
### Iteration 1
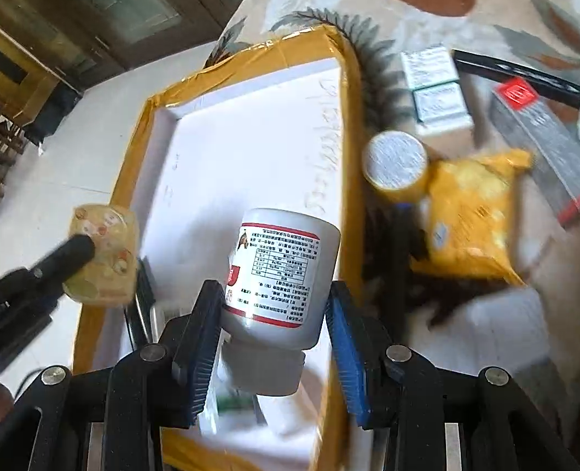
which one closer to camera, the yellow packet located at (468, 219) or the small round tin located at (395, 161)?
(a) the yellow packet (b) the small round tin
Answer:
a

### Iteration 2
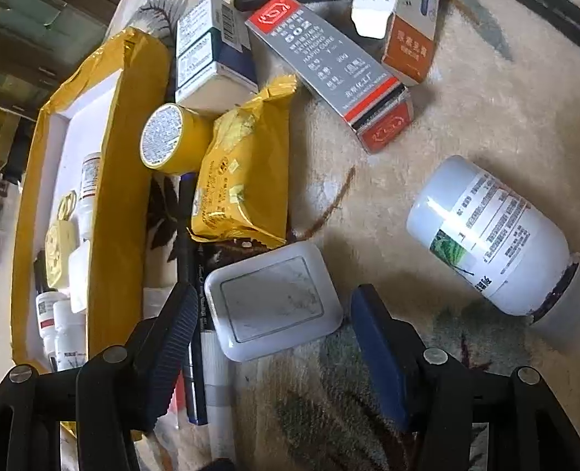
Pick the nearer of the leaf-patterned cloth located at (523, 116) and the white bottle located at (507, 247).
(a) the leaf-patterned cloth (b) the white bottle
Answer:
b
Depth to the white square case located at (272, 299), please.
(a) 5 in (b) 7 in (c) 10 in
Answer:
a
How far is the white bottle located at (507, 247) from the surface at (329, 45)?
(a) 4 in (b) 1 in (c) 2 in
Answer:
a
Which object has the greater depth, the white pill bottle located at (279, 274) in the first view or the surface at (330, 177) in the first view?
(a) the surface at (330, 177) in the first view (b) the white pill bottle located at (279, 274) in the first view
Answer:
a
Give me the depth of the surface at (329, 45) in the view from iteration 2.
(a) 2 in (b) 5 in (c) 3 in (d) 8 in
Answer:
b
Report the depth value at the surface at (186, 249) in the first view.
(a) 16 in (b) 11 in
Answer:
b
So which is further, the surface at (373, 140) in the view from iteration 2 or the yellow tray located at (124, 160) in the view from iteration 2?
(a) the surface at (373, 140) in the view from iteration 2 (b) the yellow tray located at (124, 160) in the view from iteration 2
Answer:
b
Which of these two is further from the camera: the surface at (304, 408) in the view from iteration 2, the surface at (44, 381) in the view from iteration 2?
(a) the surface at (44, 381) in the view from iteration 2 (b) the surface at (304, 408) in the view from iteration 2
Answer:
b
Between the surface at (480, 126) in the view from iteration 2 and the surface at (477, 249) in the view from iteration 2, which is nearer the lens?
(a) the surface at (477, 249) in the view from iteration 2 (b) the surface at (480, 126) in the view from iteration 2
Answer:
a
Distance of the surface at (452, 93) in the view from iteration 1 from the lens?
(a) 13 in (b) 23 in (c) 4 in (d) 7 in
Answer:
d
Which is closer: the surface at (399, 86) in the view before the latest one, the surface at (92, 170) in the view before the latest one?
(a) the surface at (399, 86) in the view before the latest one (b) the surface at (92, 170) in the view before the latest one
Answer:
a
